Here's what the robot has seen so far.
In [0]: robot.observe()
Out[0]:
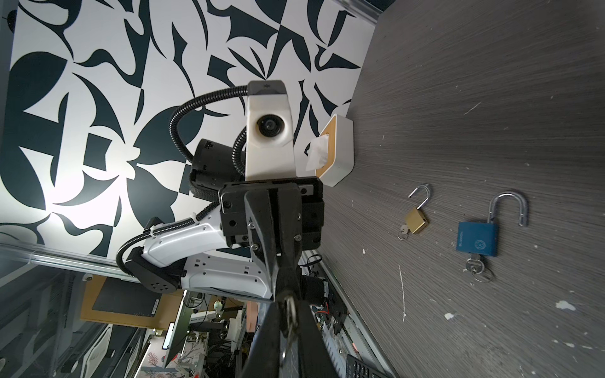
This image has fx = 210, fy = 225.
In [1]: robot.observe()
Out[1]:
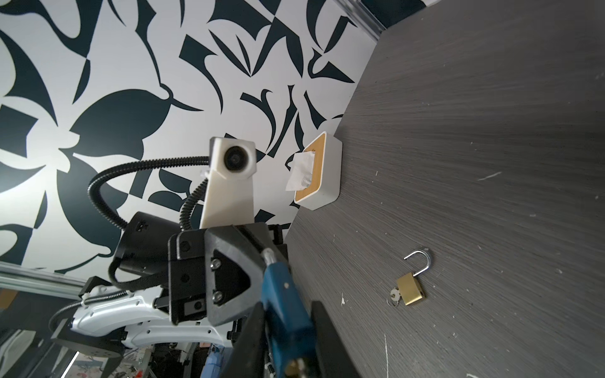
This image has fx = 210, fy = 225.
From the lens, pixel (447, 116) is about 34.7 centimetres away.
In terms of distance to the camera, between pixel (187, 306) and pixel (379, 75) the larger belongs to pixel (379, 75).
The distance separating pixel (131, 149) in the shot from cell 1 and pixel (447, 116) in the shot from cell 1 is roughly 71.0 centimetres.
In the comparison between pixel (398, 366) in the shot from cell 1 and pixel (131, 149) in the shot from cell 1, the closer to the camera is pixel (398, 366) in the shot from cell 1.
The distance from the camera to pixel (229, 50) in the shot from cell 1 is 57.3 centimetres.
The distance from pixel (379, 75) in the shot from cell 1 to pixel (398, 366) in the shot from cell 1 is 57.7 centimetres.
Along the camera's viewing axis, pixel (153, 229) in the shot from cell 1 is 22.9 centimetres out.
